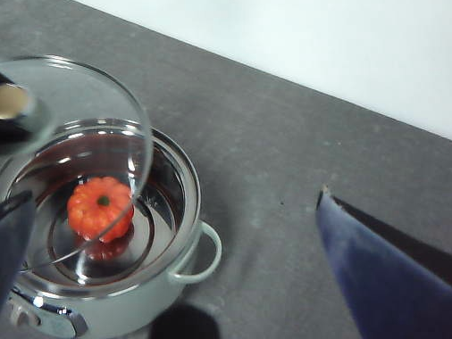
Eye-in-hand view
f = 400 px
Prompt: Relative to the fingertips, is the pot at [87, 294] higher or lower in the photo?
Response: lower

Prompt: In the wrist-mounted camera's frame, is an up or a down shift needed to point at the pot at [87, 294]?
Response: down

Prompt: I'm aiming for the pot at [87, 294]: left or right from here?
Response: left

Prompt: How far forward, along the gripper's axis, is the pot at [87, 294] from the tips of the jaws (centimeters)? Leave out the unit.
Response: 17.6

